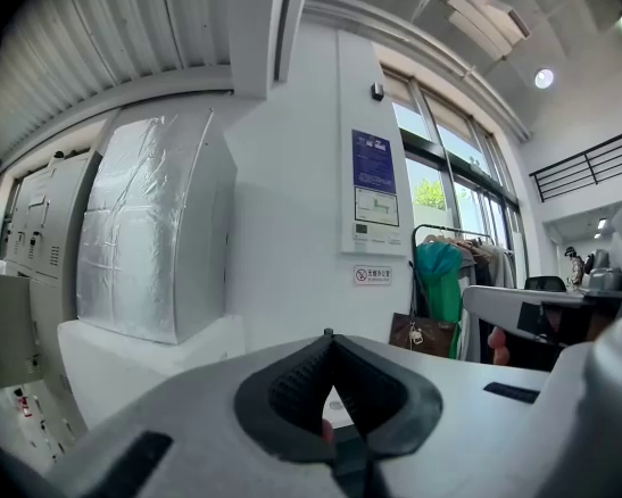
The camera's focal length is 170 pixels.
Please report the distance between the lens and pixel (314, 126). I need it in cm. roughly 100.6 centimeters
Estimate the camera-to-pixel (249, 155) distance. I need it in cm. roughly 88.8 centimeters
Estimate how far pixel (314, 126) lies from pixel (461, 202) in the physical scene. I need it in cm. roughly 199.2 centimeters
